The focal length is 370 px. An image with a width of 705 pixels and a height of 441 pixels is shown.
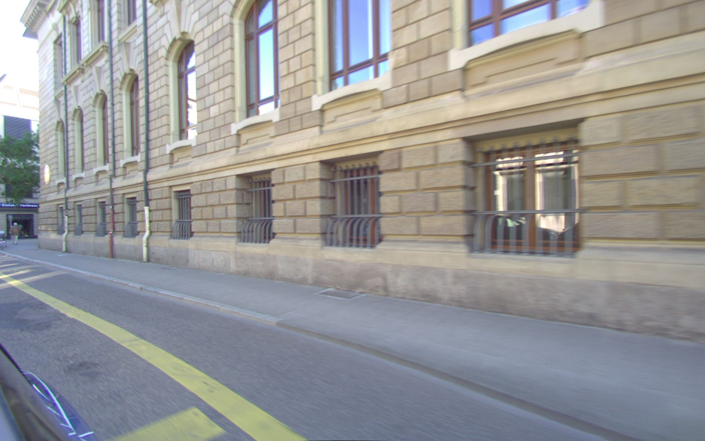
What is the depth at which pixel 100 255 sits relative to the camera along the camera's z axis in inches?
665

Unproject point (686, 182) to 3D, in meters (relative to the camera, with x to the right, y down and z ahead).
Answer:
(3.84, -0.40, 4.14)

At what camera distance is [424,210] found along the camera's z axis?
20.5ft

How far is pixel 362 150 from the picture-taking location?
710cm

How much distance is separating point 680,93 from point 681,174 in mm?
897

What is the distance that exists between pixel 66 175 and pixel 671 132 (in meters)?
25.4

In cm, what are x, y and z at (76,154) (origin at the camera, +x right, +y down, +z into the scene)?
(-1491, -345, 2022)

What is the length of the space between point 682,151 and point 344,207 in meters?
5.63

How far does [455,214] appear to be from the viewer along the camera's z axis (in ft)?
19.5

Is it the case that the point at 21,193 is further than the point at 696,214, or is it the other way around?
the point at 21,193

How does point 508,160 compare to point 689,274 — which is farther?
point 508,160

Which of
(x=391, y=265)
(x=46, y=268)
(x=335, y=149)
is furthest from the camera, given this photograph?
(x=46, y=268)

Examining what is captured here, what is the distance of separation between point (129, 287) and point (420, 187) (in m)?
7.79

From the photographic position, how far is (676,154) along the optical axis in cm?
420

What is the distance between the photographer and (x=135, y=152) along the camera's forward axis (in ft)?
50.8

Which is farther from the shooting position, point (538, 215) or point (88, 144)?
point (88, 144)

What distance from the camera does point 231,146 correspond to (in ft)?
33.6

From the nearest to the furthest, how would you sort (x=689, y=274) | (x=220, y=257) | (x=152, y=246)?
(x=689, y=274) < (x=220, y=257) < (x=152, y=246)

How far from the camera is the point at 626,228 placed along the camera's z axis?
4.48 metres

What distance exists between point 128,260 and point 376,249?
1213cm

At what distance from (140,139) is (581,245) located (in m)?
14.9

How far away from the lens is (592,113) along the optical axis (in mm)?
4703

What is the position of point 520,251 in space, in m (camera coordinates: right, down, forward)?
(2.80, 0.51, 5.92)
